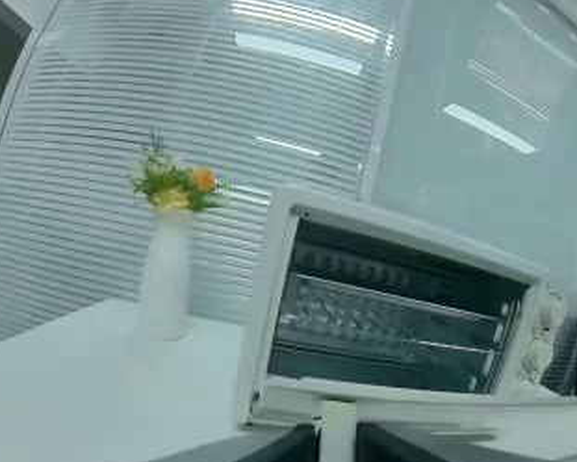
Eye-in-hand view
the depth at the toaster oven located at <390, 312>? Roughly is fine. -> 12 inches
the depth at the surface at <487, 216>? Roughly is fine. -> 28 inches
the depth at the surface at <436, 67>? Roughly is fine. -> 29 inches
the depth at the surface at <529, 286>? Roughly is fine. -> 11 inches
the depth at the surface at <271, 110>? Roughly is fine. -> 28 inches
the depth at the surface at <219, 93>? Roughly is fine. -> 28 inches
